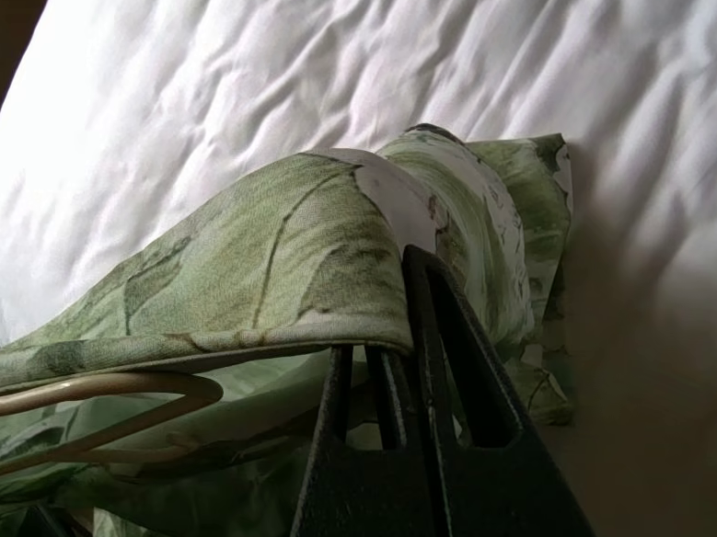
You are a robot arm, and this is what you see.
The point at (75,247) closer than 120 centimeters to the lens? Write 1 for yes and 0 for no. 1
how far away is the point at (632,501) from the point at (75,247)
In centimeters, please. Taking depth into account, the point at (75,247) and the point at (632,501) are 52.8 centimeters apart.
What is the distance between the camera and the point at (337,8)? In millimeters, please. Seen from the camera, the point at (337,8) lies at a depth of 458 millimeters.
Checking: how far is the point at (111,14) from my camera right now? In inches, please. Looking through the camera, the point at (111,14) is about 23.2 inches away.
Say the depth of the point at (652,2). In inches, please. From where the picture was taken, the point at (652,2) is about 13.6 inches away.
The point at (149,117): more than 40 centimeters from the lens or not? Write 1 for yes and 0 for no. 1
